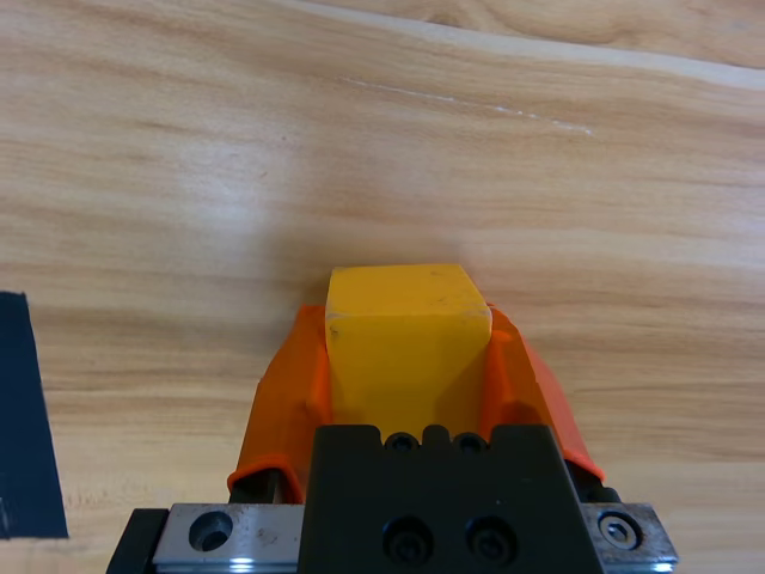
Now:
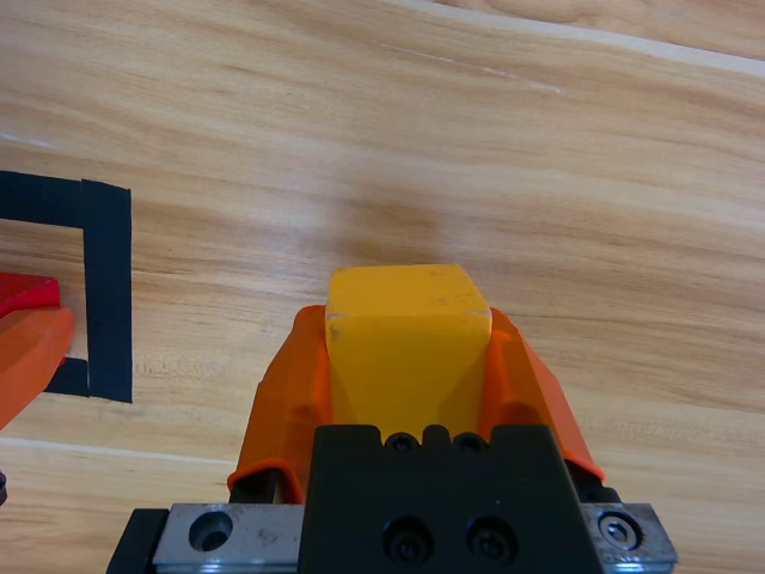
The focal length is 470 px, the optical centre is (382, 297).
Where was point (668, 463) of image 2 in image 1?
[695, 520]
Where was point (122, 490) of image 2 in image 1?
out of view
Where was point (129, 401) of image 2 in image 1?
[65, 536]
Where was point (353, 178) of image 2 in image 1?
[329, 257]
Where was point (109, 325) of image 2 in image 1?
[23, 457]
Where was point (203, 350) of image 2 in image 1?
[154, 471]
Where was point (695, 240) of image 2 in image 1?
[739, 294]
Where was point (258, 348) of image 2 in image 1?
[224, 461]
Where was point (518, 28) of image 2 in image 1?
[539, 53]
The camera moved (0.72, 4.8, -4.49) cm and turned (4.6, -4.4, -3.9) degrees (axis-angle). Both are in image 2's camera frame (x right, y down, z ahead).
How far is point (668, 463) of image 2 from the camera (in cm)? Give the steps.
Match in image 1: (695, 520)
Lens distortion: small
Corrected for the turn = (695, 520) rotated by (-4.6, 4.4, 3.9) degrees = (747, 608)
Shift in y = 608 - 463 = 145 px
Pixels from centre = 608 - 297 = 311 px
Depth = (focal length · move down - pixels from centre · move ahead) / shift = (470 · 4.8 - 311 · (-4.49)) / 145 = (2256 - (-1396.39)) / 145 = 3652.39 / 145 = 25.2 cm
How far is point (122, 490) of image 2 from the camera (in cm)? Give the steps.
Match in image 1: out of view, so can't triangulate
Estimated depth ≈ 24.1 cm
